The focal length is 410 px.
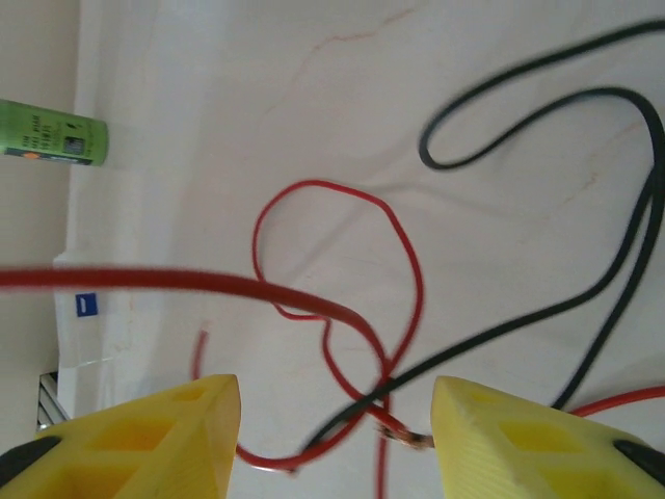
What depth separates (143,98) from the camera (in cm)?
36.9

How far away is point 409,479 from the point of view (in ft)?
0.624

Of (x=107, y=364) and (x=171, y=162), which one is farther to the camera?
(x=107, y=364)

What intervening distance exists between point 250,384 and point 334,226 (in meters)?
0.125

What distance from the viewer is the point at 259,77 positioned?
26.1 centimetres

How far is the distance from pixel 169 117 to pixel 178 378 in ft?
0.704

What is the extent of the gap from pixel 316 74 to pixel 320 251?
9.9 cm

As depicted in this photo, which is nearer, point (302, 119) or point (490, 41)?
point (490, 41)

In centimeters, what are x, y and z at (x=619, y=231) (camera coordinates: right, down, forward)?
(9.8, -0.6, 13.7)

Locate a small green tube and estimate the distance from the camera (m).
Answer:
[52,143], 0.387 m

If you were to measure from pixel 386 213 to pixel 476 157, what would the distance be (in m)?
0.050

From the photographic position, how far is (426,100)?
0.604 feet

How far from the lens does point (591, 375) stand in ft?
0.467

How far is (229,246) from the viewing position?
0.284 m

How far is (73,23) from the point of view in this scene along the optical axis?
527 millimetres

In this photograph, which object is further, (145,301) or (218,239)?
(145,301)

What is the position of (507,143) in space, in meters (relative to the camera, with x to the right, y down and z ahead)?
(0.070, -0.042, 0.161)

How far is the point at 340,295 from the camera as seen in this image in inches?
8.56
